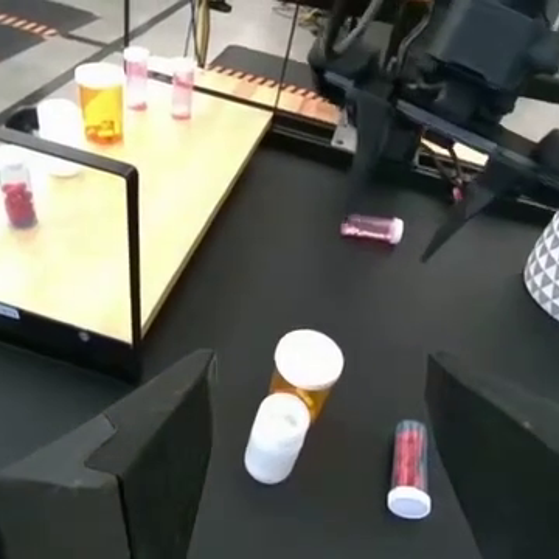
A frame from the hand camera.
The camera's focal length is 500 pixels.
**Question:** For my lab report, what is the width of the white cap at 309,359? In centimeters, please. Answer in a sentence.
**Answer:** To grasp the white cap at 309,359, the gripper must open about 4.6 centimeters.

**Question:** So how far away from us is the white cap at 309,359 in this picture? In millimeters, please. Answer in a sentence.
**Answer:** In this image, the depth of the white cap at 309,359 is roughly 331 millimeters.

